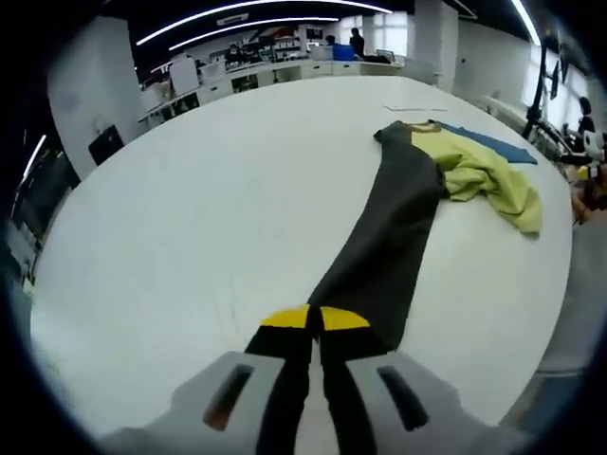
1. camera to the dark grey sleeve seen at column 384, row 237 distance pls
Looks like 6.4 inches.
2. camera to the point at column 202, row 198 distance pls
Looks like 10.0 inches.
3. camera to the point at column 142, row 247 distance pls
Looks like 8.0 inches.
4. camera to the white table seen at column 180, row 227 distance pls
Looks like 8.7 inches.
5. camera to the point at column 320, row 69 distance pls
Looks like 71.7 inches.
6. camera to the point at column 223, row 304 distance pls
Looks like 6.1 inches.
